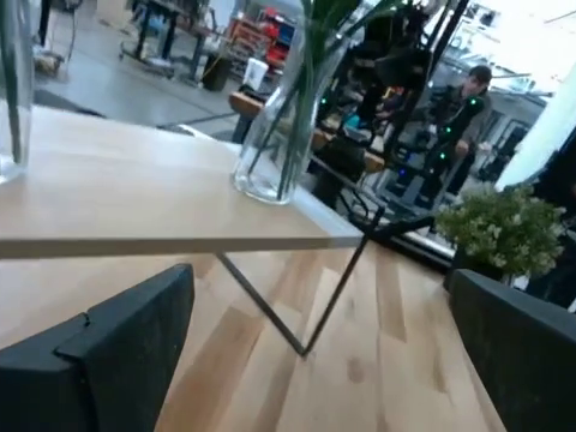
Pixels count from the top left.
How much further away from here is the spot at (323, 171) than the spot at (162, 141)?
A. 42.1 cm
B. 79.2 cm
A
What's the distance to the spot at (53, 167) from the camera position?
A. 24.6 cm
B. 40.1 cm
A
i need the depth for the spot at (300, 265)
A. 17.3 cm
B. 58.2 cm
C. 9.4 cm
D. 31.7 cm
B
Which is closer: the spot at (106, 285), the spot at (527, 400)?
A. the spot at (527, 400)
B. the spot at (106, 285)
A
